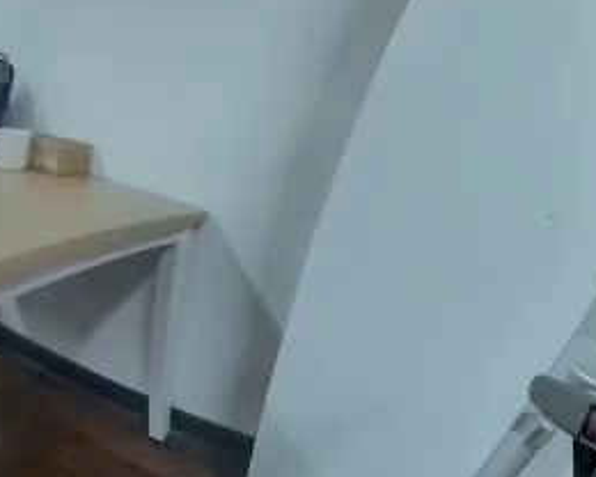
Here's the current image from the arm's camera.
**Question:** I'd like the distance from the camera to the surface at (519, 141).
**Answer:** 51.5 centimeters

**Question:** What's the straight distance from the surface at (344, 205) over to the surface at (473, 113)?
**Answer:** 25.8 centimeters

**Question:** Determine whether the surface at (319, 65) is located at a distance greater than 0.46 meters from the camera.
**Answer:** yes

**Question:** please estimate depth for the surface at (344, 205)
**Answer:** 60.5 centimeters

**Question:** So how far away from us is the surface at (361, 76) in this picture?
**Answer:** 80.7 centimeters

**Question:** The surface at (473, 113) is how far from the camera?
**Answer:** 53.2 centimeters

